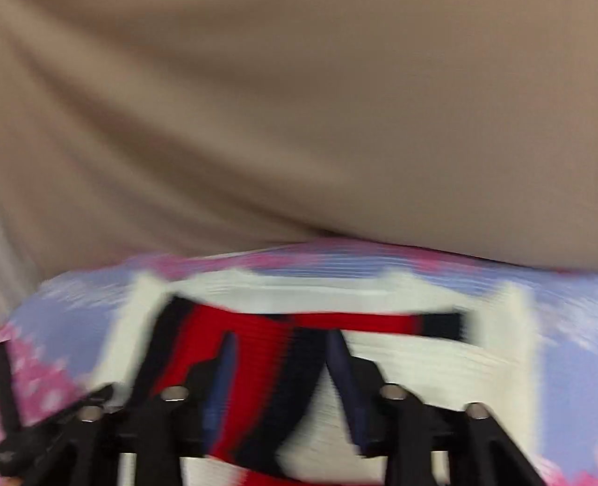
1. What's the camera depth reading for the sweater at <396, 350> in inches?
I'd estimate 10.0 inches.
2. Depth reading at the spot at <234, 211> in inches?
I'd estimate 16.3 inches.
3. Let me know the depth of the spot at <243, 438>. (in inches)
The camera is 8.5 inches from the spot at <243, 438>.
4. Q: distance between the sweater at <396, 350> and the spot at <251, 422> in inches?
Looks like 6.1 inches.
5. The spot at <192, 142> or the spot at <251, 422>: which one is farther away from the camera?
The spot at <192, 142> is deeper.
6. Need depth of the spot at <349, 139> from the camera. (in inches)
Maybe 9.7 inches.
